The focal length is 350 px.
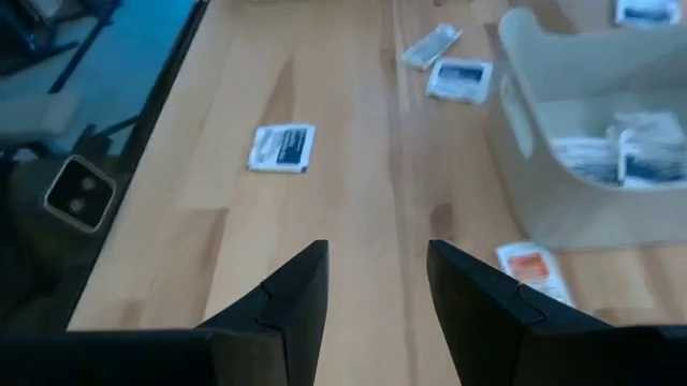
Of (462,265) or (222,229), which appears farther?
(222,229)

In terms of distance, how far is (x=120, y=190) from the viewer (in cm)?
28.0

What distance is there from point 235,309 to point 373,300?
0.519 feet

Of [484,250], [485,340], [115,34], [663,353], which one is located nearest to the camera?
[663,353]

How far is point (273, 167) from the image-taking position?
0.904 feet

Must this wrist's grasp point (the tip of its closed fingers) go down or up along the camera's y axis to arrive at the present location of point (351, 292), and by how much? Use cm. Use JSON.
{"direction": "down", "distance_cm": 4.4}

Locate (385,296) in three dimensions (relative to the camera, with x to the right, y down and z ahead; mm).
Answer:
(22, 63, 212)

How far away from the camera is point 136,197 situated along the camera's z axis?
0.279m

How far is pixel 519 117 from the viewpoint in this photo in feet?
0.641

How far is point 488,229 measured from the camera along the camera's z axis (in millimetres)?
226

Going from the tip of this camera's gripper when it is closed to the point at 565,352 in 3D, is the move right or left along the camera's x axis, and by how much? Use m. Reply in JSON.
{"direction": "right", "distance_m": 0.020}

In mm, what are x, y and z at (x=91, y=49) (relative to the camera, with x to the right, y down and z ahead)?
(-1481, -817, 1975)

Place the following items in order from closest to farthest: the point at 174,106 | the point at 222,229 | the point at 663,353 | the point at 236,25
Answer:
1. the point at 663,353
2. the point at 222,229
3. the point at 174,106
4. the point at 236,25

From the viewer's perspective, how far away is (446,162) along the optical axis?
0.259m

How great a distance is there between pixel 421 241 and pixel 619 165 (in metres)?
0.140

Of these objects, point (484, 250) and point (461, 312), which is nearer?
point (461, 312)

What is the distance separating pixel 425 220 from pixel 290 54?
0.757 feet

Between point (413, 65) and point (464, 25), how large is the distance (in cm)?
7.8

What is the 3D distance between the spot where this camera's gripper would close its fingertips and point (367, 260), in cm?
12.0

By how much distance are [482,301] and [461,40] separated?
1.063 ft

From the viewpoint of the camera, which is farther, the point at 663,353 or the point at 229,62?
the point at 229,62

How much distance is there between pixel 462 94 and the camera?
294mm

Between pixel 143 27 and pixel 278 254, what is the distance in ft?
7.789

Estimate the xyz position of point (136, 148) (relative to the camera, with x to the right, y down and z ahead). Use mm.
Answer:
(-191, -39, 310)

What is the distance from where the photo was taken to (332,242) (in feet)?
0.774

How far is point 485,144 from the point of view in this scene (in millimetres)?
264

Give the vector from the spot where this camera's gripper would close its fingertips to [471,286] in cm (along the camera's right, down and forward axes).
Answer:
(1.6, 0.2, -3.4)
